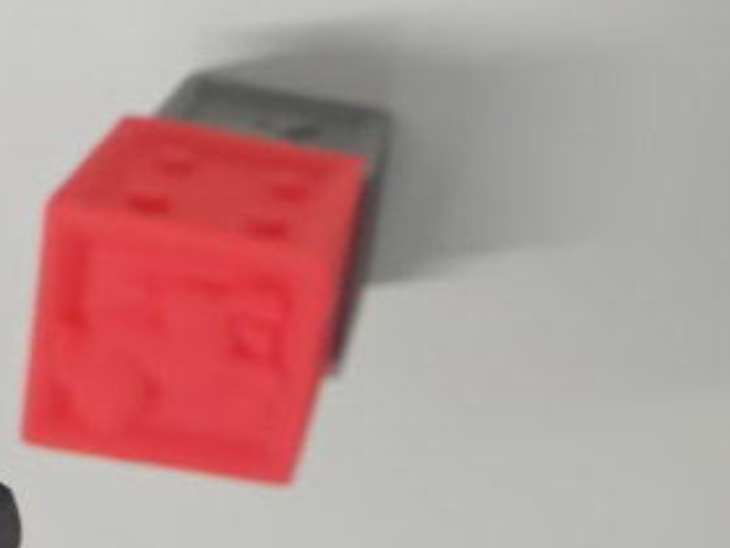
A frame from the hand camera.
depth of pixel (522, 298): 375 mm
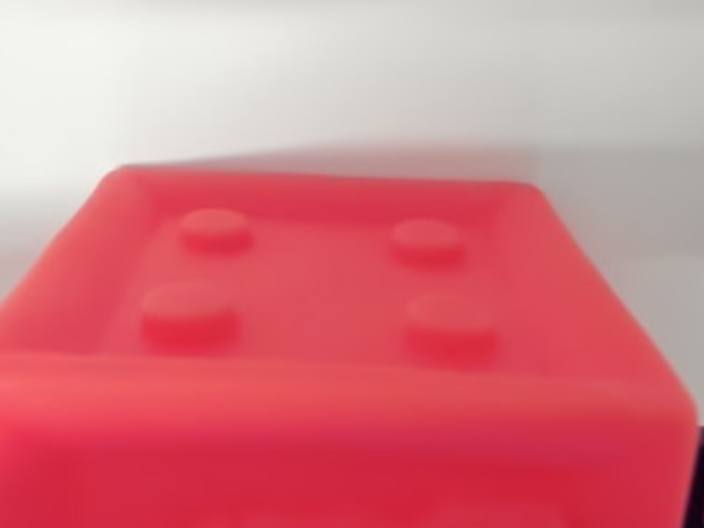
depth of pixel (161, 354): 75 mm
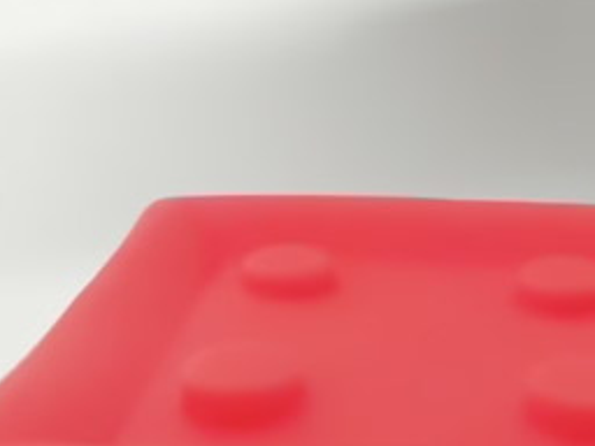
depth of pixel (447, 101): 213 mm
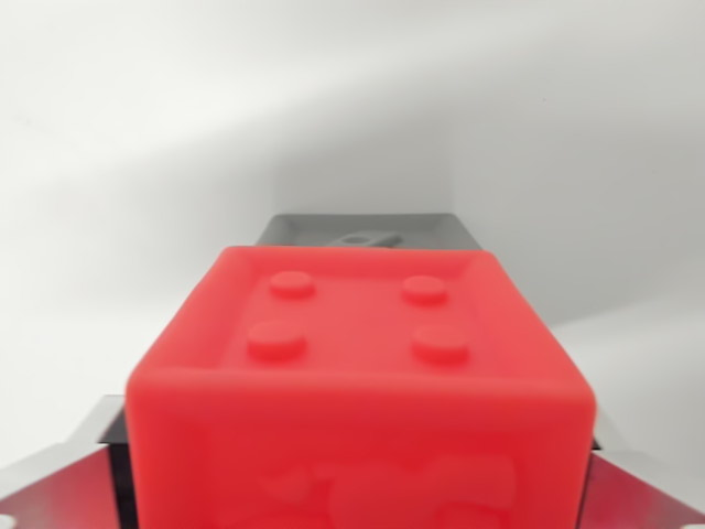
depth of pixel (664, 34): 152 mm
